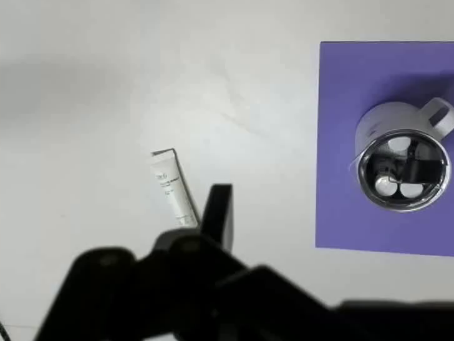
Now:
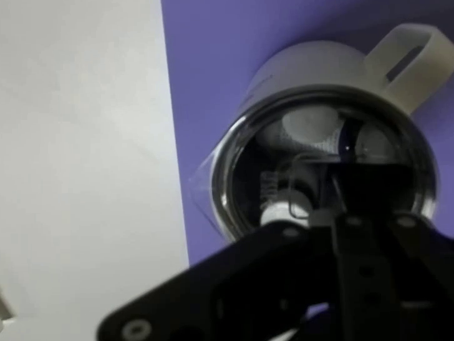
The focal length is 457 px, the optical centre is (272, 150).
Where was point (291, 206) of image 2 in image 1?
[389, 177]
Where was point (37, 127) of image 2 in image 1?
[244, 139]
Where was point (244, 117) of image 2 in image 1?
[373, 141]
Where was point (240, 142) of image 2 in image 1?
[371, 150]
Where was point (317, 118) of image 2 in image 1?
[401, 141]
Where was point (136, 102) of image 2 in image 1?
[298, 128]
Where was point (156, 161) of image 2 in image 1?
[304, 158]
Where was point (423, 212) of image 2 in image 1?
[444, 180]
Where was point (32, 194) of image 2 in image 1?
[234, 174]
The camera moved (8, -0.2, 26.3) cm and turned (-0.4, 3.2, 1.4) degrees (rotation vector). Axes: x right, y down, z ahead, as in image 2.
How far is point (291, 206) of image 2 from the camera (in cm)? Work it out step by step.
Same point in image 1: (389, 177)
Lens distortion: small
With the camera's turn undone = (389, 177) rotated by (0.4, -3.2, -1.4) degrees = (363, 171)
Parallax in x = 363 - 291 = 72 px
Pixels from centre = 363 - 272 = 91 px
Depth = (focal length * move right - pixels from centre * move ahead) / parallax = (457 * 8 - 91 * 26.3) / 72 = (3656 - 2393.3) / 72 = 1262.7 / 72 = 17.5 cm
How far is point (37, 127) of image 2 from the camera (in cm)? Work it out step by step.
Same point in image 1: (244, 139)
Lens distortion: small
With the camera's turn undone = (244, 139) rotated by (0.4, -3.2, -1.4) degrees = (218, 137)
Parallax in x = 218 - 37 = 181 px
Pixels from centre = 218 - 272 = -54 px
Depth = (focal length * move right - pixels from centre * move ahead) / parallax = (457 * 8 - (-54) * 26.3) / 181 = (3656 - (-1420.2)) / 181 = 5076.2 / 181 = 28.0 cm
